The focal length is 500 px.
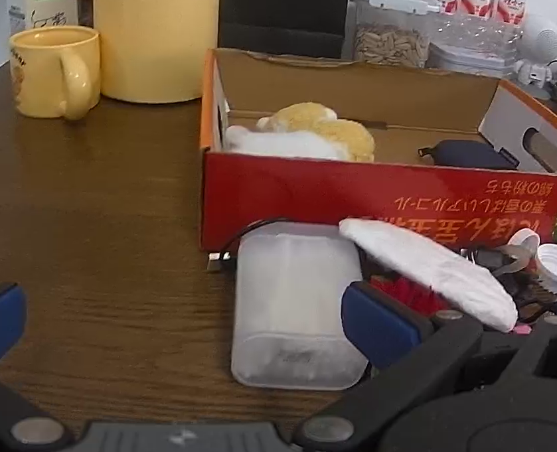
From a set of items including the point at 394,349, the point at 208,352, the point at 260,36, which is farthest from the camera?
the point at 260,36

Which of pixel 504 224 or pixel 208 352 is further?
pixel 504 224

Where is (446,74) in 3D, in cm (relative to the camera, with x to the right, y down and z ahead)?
(18.4, -15.3, 49.2)

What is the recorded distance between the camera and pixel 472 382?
94 millimetres

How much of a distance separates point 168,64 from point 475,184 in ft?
1.086

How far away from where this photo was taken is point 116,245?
305 millimetres

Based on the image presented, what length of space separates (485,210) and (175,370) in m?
0.219

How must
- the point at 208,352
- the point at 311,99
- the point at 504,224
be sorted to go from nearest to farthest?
the point at 208,352, the point at 504,224, the point at 311,99

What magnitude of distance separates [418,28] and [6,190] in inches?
20.60

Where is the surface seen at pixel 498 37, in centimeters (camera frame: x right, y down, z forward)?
(36.0, -27.8, 68.9)

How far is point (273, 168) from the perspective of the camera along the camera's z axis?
10.91 inches

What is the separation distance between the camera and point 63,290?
0.869 feet

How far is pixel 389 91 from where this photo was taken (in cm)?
49.7

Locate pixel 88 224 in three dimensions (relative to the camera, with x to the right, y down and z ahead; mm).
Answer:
(-127, 0, 319)

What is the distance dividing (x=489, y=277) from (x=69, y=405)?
9.41 inches

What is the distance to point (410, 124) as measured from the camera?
52.2 centimetres

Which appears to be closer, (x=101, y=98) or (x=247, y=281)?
(x=247, y=281)

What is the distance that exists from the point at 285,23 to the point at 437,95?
0.225m

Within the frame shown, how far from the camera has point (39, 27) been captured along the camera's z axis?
18.29 inches

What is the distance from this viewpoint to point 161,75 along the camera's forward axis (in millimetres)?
485

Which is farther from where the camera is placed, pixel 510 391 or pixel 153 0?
pixel 153 0

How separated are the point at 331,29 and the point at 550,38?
1.282 feet

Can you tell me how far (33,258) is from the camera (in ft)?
0.922
